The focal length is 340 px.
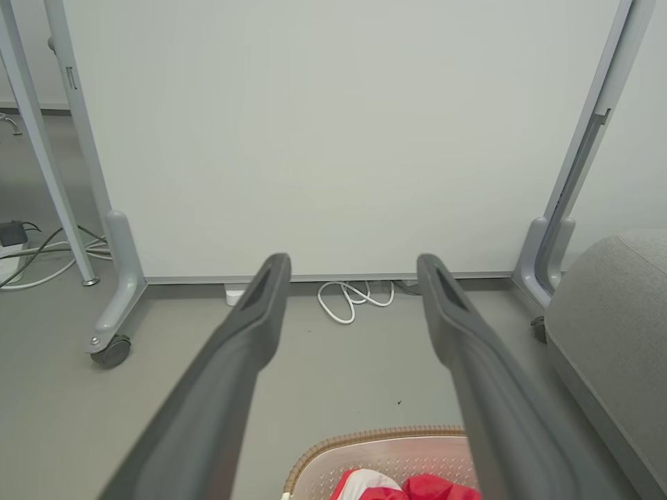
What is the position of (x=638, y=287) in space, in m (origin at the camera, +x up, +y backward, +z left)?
(-0.054, -0.441, -0.436)

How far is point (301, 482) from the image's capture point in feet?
1.253

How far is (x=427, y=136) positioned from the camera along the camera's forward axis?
0.663m

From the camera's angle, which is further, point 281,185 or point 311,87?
point 281,185

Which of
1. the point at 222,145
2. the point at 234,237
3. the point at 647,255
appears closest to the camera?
the point at 647,255

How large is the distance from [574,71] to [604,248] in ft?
1.187

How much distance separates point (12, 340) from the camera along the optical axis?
28.83 inches

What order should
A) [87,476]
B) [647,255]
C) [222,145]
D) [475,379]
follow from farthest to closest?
[222,145]
[87,476]
[647,255]
[475,379]

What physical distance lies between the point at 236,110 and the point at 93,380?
561mm

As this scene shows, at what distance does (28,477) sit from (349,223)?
0.667 m

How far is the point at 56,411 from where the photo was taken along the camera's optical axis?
60.3 centimetres

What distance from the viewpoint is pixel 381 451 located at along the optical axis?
42.4 centimetres

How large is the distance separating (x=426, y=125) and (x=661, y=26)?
0.494 metres

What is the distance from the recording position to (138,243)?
0.757m

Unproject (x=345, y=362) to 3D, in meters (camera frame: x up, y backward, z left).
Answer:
(-0.231, -0.705, -0.026)

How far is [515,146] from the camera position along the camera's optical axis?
68.3 centimetres

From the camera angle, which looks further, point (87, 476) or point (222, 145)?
point (222, 145)

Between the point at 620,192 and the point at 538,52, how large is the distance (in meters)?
0.427

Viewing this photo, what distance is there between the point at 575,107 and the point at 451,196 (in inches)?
12.21

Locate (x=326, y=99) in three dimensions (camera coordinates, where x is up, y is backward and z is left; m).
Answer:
(0.277, -0.619, 0.013)

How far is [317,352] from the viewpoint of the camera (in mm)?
726

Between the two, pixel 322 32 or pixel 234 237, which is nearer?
pixel 322 32

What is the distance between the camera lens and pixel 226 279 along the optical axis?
81.9 cm
